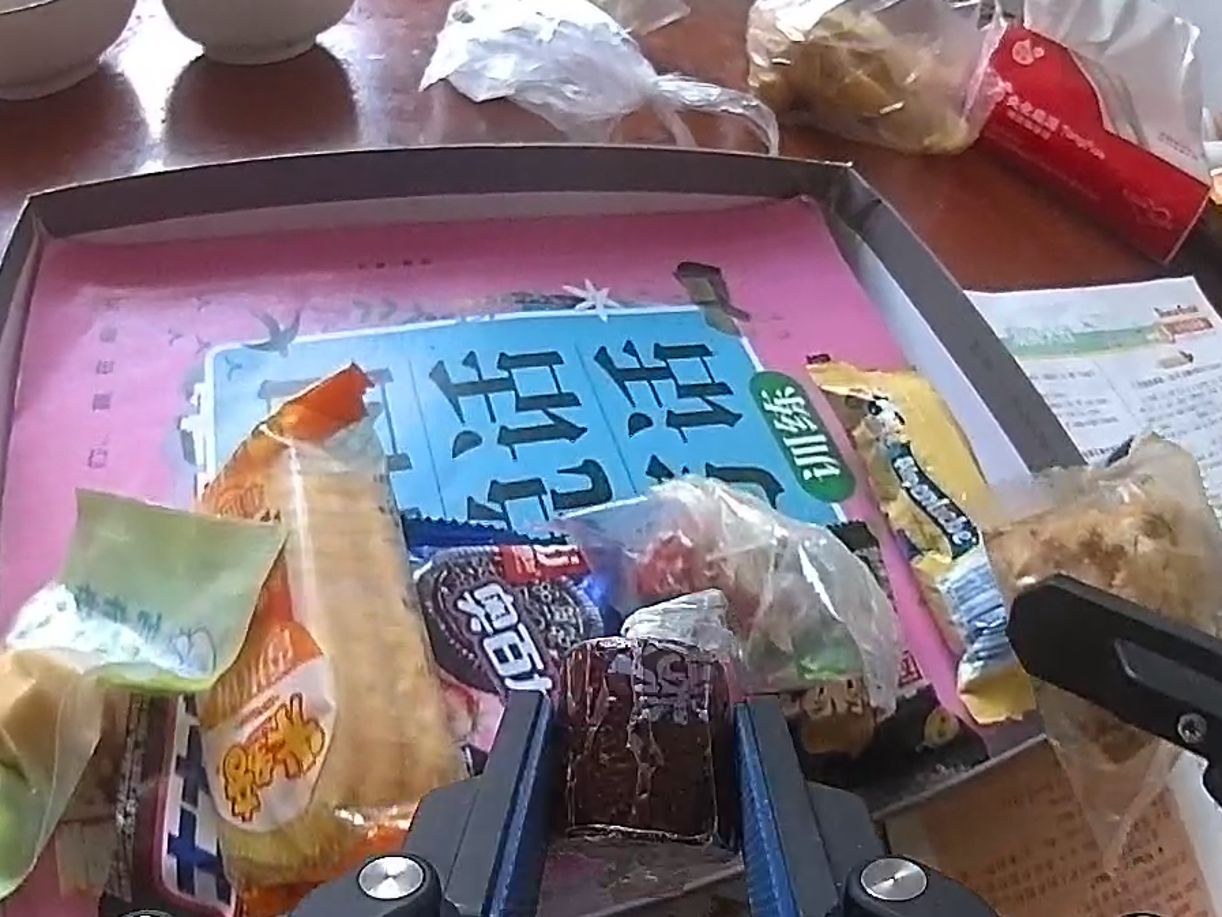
The real width of the small dark red snack at (x=642, y=709) is roughly 21 millimeters.
